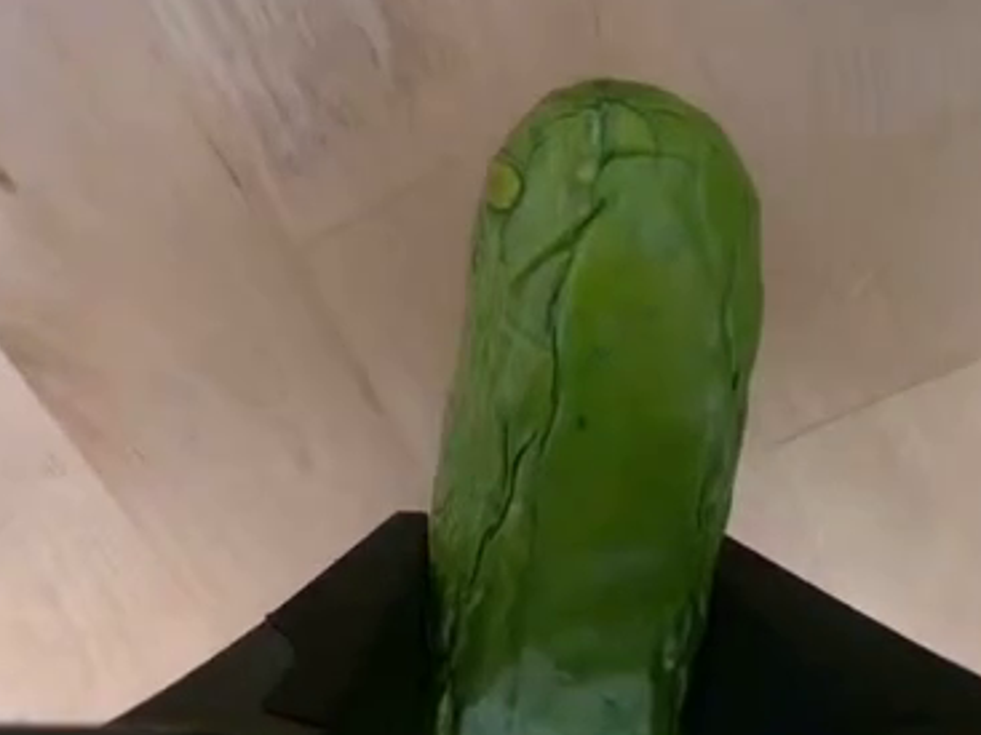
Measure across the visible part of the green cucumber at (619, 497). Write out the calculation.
Actual size ~ 2.9 cm
Endpoints: (439, 469), (729, 515)
Apparent size = sqrt((729 - 439)**2 + (515 - 469)**2) = 294 px
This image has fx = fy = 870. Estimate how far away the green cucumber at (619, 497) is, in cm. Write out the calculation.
Depth = focal length * actual size / apparent size = 870 * 2.9 / 294 = 8.6 cm
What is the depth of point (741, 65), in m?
0.105
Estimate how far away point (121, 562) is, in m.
0.140
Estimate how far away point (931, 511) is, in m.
0.127
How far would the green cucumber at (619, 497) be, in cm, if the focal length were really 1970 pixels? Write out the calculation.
Depth = focal length * actual size / apparent size = 1970 * 2.9 / 294 = 19.4 cm
